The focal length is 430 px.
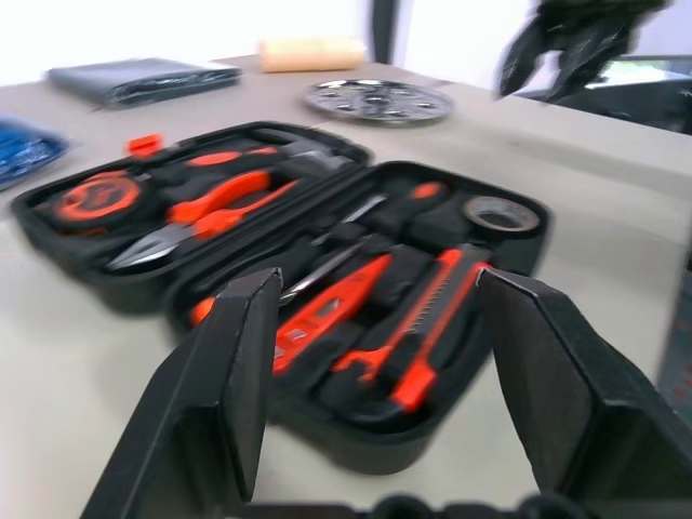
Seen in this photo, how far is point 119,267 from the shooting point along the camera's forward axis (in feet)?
0.696

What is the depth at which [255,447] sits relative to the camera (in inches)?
2.97

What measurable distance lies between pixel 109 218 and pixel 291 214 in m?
0.102

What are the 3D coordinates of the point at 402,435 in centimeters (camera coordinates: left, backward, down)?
(-2.0, -14.6, 5.9)

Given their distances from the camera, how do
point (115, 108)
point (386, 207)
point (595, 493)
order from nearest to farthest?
point (595, 493) < point (386, 207) < point (115, 108)

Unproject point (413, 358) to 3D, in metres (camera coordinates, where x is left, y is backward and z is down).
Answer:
(-0.029, -0.183, 0.041)

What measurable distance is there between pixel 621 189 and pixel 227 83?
0.509 m

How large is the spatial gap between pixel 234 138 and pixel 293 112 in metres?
0.176

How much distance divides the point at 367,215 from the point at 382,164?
0.223 feet

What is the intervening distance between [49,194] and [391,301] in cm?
22.0

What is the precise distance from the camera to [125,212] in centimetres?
24.4

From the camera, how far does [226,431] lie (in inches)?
2.43

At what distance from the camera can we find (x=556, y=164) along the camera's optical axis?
0.434m

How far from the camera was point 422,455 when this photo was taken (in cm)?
16.4

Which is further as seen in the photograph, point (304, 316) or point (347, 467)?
point (304, 316)

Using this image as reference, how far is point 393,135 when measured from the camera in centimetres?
47.3

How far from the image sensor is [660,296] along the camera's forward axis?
26.0cm

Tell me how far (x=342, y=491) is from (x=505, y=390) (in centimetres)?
9.0

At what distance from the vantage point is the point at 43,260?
0.248 metres

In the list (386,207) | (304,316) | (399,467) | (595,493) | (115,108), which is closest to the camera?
(595,493)

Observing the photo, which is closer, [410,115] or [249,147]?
[249,147]

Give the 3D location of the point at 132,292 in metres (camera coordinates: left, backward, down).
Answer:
(0.101, -0.202, 0.014)

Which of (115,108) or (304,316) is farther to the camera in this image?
(115,108)
